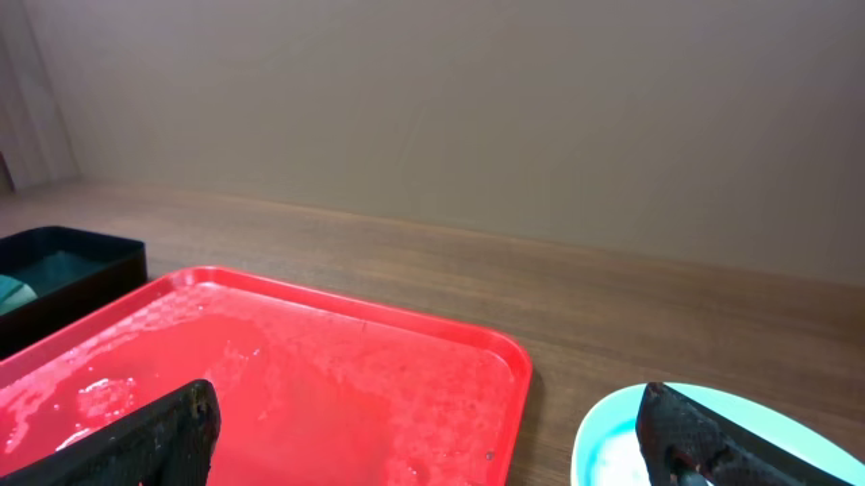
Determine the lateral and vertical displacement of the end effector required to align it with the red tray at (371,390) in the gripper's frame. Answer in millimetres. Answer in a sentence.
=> In the gripper's frame, pointing the fingers straight at the red tray at (371,390) calls for a shift of 47mm to the left and 183mm down.
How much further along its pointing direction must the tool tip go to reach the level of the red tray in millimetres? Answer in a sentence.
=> The axial distance from the jaws to the red tray is 197mm.
